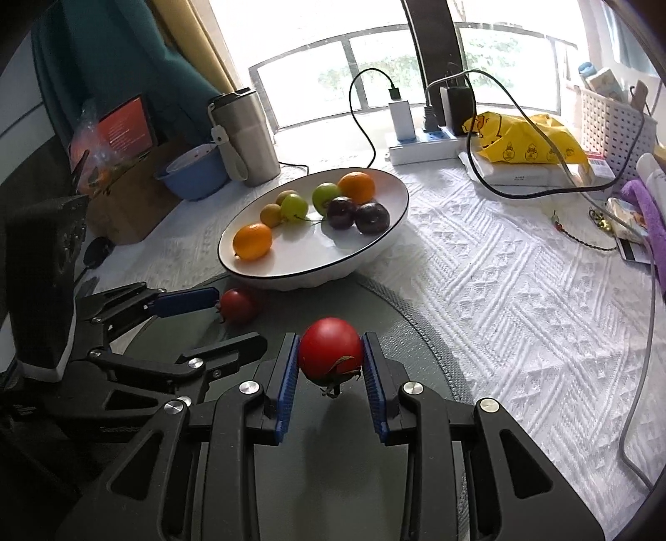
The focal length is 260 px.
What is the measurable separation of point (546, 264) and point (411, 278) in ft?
0.351

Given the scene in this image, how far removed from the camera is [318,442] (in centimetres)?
11.1

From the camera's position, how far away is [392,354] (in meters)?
0.136

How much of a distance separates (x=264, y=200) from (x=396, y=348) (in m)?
0.217

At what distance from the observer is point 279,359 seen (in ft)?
0.314

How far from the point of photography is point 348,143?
1.435ft

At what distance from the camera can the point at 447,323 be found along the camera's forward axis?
140 millimetres

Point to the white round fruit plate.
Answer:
[291,266]

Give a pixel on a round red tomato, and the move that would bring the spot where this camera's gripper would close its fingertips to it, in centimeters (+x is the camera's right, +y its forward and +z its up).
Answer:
(330, 348), offset (-0.1, -2.5, 0.4)

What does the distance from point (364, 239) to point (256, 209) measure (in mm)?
135

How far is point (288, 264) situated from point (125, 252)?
1.382 ft

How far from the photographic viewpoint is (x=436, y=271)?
170 millimetres

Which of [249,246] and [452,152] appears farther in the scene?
[452,152]

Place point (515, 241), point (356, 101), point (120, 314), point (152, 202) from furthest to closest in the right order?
point (356, 101) > point (152, 202) > point (515, 241) > point (120, 314)

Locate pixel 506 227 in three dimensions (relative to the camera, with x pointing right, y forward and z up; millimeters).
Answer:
(149, 176, 37)

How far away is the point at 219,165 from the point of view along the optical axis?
0.406 metres

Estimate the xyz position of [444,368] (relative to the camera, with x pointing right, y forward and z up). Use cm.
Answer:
(6.1, 12.0, -5.1)

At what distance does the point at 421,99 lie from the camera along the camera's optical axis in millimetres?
1454

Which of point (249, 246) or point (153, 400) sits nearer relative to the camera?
point (153, 400)
